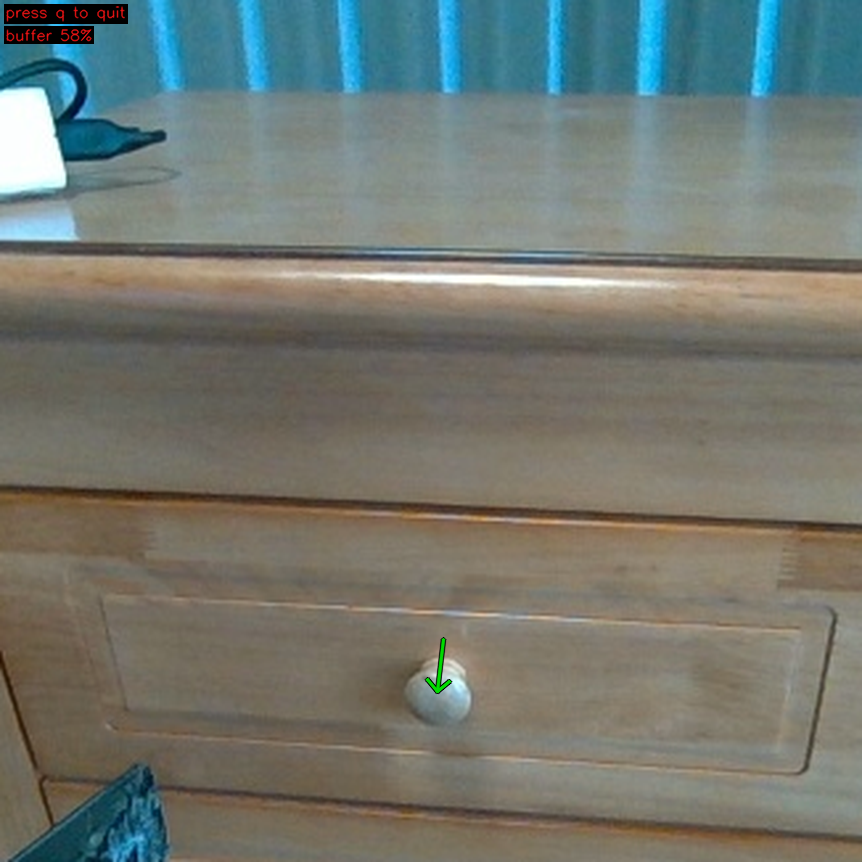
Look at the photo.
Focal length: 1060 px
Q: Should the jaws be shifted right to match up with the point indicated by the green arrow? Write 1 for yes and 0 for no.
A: 0
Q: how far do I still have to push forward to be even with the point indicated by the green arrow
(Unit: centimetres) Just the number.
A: 24.2
